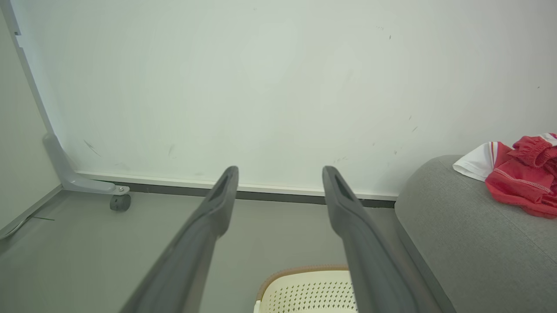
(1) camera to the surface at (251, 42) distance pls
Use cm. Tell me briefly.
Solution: The surface at (251, 42) sits about 53.3 centimetres away.
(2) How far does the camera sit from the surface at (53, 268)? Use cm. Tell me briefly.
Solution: I'd estimate 49.2 centimetres.
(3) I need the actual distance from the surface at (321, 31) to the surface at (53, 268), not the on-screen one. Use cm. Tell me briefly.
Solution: roughly 90.9 centimetres
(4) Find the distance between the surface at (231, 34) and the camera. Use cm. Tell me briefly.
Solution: Estimated at 52.0 centimetres.
